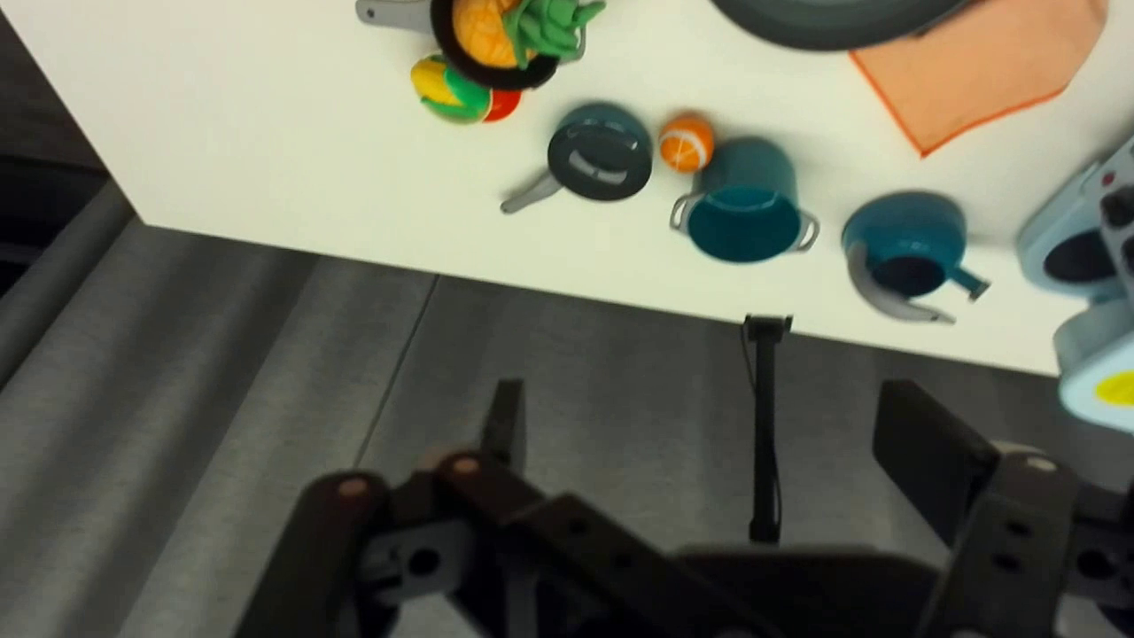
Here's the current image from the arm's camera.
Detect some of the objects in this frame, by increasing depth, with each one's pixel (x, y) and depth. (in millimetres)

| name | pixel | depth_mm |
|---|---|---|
| black toy pan | [540, 68] | 560 |
| orange cloth | [991, 59] | 569 |
| toy orange half | [687, 144] | 658 |
| red toy tomato | [503, 103] | 668 |
| teal toy kettle | [899, 248] | 690 |
| teal toy pot | [599, 151] | 692 |
| teal toy pot | [742, 207] | 726 |
| gray curtain | [168, 399] | 1069 |

